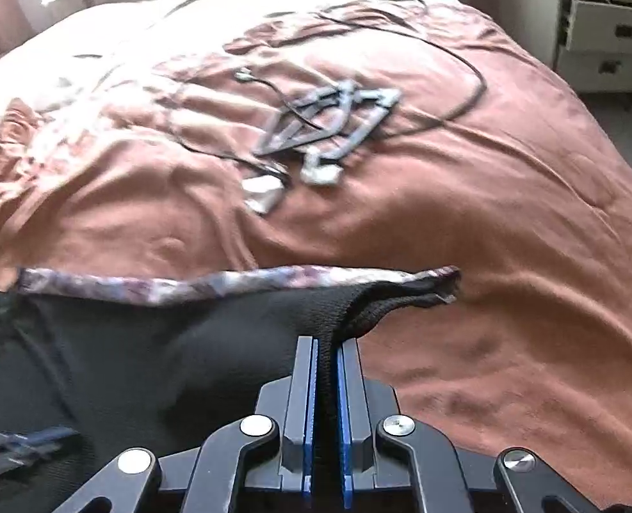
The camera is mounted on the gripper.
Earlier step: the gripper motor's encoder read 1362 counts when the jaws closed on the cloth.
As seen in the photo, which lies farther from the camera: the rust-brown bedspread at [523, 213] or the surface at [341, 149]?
surface at [341, 149]

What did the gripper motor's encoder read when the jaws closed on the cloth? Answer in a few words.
1362 counts

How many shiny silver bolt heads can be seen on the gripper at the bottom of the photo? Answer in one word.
Four

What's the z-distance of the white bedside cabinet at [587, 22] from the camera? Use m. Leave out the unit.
0.746

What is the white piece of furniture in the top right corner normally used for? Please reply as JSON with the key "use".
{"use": "storing things in drawers"}

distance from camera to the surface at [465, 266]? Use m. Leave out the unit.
0.256

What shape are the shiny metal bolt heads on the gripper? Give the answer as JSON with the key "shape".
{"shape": "round"}

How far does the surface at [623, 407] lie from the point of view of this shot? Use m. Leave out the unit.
0.189

